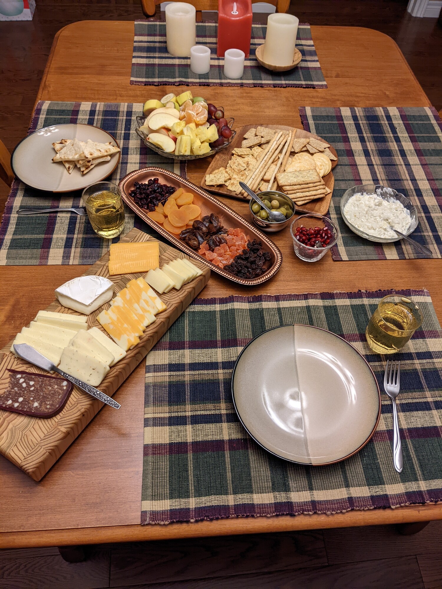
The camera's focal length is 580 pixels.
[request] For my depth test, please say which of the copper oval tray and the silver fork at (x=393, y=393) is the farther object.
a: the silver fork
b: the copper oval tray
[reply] b
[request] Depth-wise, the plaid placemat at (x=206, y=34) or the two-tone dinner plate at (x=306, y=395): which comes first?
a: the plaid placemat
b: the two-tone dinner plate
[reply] b
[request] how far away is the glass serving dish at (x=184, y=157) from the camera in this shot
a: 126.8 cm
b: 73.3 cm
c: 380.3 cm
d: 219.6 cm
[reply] a
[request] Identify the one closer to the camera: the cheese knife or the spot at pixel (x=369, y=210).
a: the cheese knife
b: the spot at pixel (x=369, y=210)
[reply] a
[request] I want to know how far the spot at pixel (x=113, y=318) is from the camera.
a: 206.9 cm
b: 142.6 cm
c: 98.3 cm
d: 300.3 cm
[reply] c
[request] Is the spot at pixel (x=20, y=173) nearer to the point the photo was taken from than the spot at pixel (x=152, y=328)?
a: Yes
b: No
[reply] b
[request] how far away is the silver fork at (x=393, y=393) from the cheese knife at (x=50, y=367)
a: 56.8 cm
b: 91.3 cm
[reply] a
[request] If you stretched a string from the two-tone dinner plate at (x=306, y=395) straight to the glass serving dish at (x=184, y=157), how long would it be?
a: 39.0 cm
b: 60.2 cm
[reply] b
